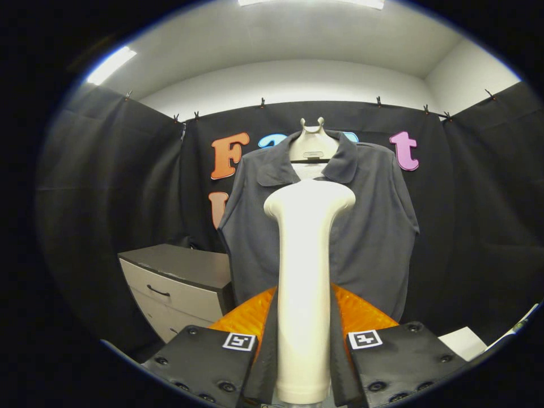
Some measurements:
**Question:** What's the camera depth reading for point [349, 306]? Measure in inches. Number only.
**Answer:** 3.6

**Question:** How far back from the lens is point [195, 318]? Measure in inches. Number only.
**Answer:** 17.5

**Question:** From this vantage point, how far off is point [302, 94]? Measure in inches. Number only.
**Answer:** 45.4

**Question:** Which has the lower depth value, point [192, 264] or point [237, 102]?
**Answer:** point [192, 264]

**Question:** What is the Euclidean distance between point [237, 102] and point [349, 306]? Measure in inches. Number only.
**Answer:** 63.1

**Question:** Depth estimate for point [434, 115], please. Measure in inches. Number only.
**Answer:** 30.6

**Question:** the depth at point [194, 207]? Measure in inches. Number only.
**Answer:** 49.5

